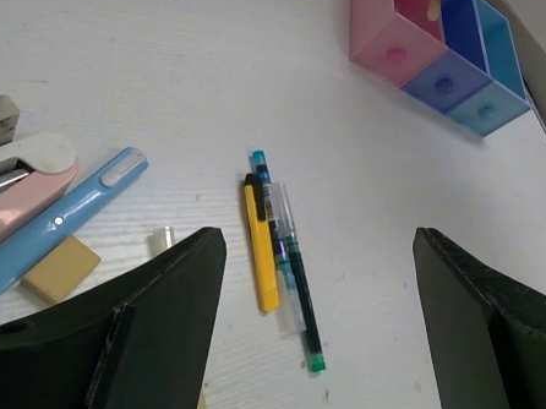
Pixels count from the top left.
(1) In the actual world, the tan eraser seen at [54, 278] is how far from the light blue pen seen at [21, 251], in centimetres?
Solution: approx. 2.2 cm
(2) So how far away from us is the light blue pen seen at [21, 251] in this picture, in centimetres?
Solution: approx. 24.7 cm
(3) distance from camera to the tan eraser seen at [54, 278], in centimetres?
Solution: approx. 25.0 cm
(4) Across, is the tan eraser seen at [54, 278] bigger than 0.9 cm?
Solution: yes
